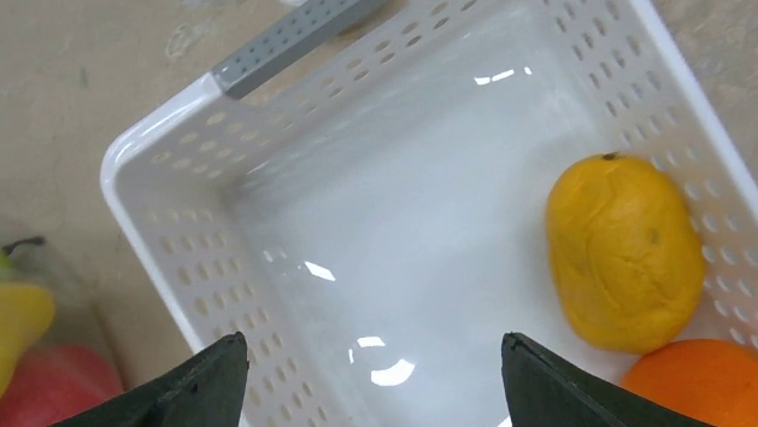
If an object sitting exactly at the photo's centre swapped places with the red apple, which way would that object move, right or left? left
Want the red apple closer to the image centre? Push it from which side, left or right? left
